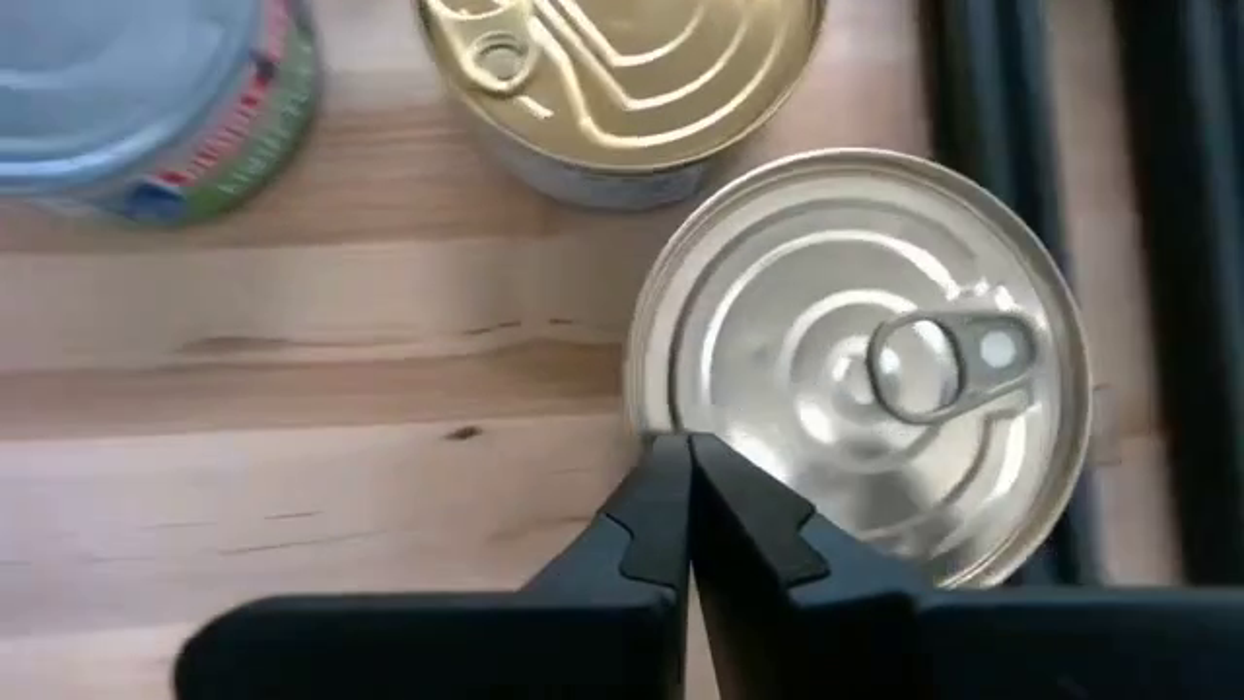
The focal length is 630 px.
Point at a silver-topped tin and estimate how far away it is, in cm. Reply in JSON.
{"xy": [858, 339], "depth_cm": 11.9}
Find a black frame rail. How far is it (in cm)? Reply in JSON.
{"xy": [1180, 37], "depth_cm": 15.6}
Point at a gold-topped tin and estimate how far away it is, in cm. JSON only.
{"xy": [615, 88], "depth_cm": 13.0}
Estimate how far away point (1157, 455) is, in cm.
15.9
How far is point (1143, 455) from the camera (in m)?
0.159
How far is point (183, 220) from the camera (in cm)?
14.8
